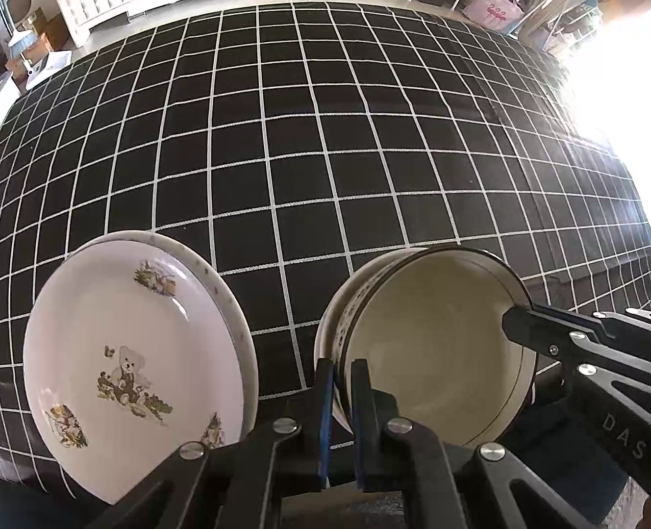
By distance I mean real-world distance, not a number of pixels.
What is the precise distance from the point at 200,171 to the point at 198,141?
35 mm

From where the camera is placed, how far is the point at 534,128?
12.53 inches

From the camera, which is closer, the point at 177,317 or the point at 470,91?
the point at 177,317

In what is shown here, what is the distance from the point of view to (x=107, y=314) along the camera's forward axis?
0.565 feet

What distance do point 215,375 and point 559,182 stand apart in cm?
43.6

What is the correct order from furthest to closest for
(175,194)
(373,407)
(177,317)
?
(175,194) > (177,317) > (373,407)

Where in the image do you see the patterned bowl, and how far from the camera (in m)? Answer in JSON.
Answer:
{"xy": [435, 351], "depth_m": 0.146}

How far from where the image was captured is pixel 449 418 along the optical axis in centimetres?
13.2

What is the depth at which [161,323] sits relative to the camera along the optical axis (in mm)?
178

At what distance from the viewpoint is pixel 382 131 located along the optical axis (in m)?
0.27

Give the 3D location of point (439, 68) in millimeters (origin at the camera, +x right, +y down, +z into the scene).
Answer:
(145, -264, 317)

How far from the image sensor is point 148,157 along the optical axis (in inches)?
9.24

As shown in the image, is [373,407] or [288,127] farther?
[288,127]

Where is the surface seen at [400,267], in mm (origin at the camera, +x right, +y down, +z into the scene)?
(33, 1, 130)

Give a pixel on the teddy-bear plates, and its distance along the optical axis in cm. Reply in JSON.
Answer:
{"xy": [136, 366], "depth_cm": 16.9}

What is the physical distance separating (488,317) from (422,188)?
0.15 meters

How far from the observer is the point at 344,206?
0.798 feet

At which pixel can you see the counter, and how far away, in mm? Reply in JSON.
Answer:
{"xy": [337, 155], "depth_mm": 255}

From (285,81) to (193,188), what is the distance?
15.2cm

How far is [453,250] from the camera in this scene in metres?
0.13
